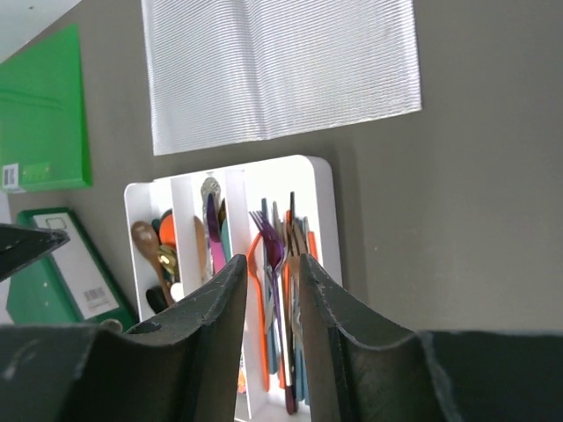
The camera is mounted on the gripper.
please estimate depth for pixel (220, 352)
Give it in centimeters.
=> About 7.8 centimeters
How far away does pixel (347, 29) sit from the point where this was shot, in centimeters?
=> About 29.5 centimeters
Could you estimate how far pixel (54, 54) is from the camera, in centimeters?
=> About 53.9 centimeters
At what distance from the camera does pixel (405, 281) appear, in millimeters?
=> About 290 millimeters
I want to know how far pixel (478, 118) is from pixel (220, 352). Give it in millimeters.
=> About 256 millimeters
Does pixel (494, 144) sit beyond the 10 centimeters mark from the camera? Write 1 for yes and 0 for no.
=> 1
